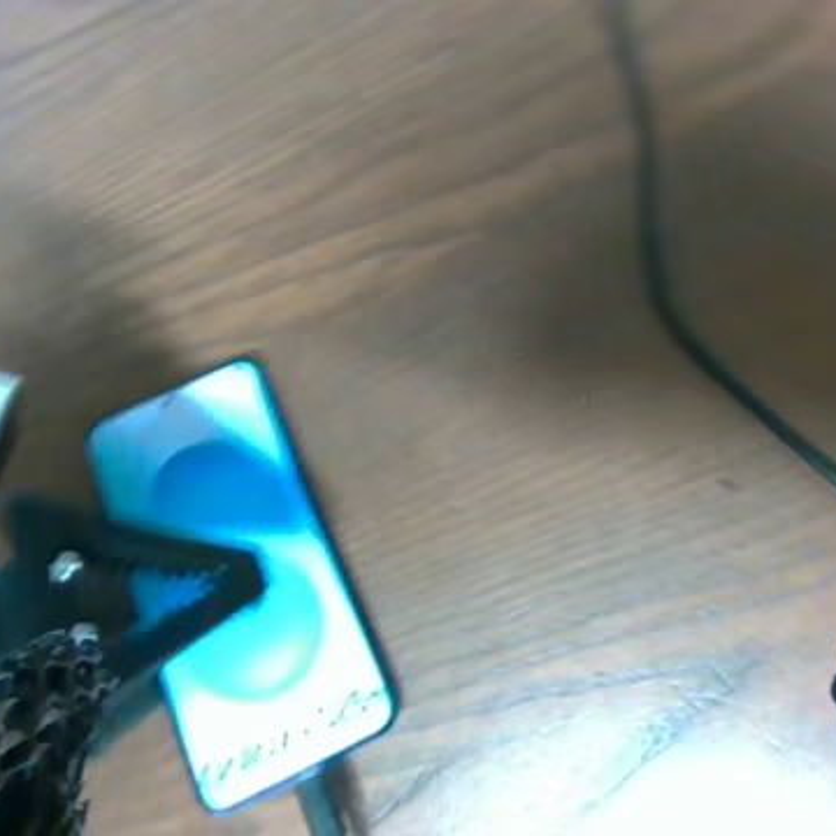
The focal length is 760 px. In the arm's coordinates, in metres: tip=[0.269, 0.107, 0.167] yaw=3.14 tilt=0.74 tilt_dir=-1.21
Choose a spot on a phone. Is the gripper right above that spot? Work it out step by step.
Phone: at (277, 686)
Going straight down, the gripper lands at: (606, 640)
Gap right in the image ~ -0.119 m
Gap up in the image ~ -0.018 m
Image right, in the arm's axes = (cos(yaw), sin(yaw)) = (cos(3.14), sin(3.14)) = (-1.000, 0.002)
Image up, in the arm's axes = (-sin(yaw), cos(yaw)) = (-0.002, -1.000)
Move = gap right * image right + gap up * image up = -0.119 * (-1.000, 0.002) + (-0.018) * (-0.002, -1.000) = (0.119, 0.018) m
New position = tip + move = (0.269, 0.107) + (0.119, 0.018) = (0.388, 0.125) m
Distance to move = sqrt(0.119**2 + 0.018**2) = 0.120 m
Lined up (within 0.02 m)? 0.120 >= 0.02, so no
